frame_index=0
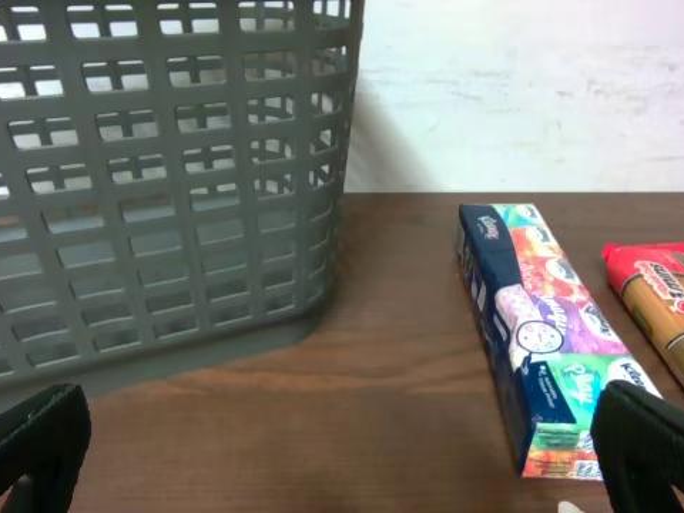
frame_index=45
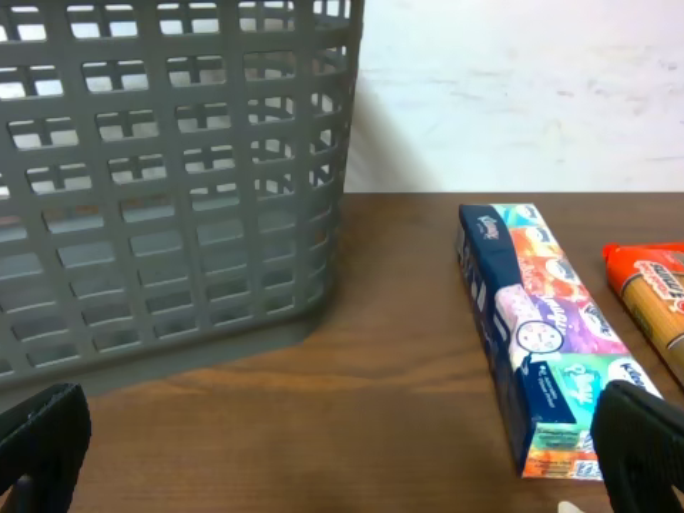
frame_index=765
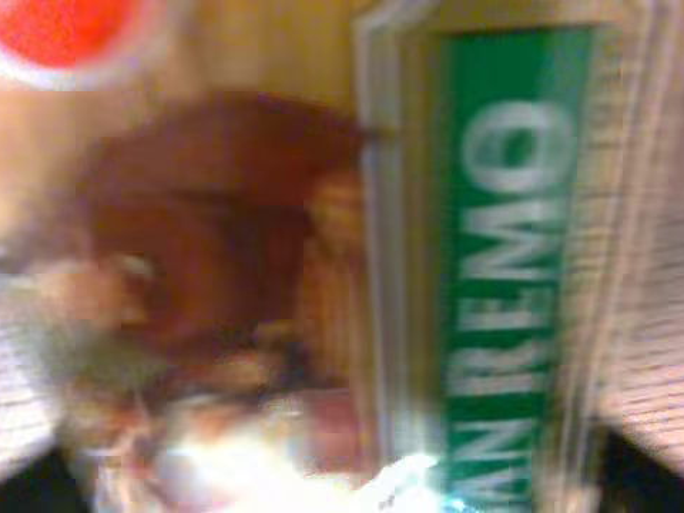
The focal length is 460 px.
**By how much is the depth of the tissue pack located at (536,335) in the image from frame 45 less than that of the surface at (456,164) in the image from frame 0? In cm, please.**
32.4cm

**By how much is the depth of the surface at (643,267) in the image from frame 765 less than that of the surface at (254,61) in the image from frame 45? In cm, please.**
14.7cm

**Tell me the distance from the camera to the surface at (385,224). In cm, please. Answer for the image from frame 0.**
54.3cm

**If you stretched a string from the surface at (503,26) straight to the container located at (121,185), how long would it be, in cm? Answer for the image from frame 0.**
46.9cm

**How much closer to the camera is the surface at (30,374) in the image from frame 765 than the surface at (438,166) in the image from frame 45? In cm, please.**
51.2cm

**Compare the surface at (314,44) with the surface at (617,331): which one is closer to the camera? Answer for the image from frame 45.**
The surface at (314,44)

